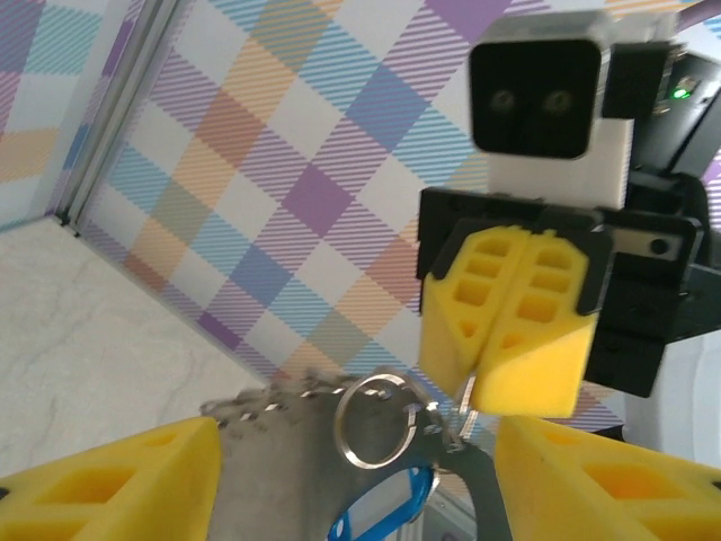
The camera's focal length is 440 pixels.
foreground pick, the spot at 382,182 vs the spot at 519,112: The spot at 519,112.
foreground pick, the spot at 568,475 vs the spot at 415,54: The spot at 568,475.
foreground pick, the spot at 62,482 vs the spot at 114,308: The spot at 62,482.
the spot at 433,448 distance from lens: 12 cm.
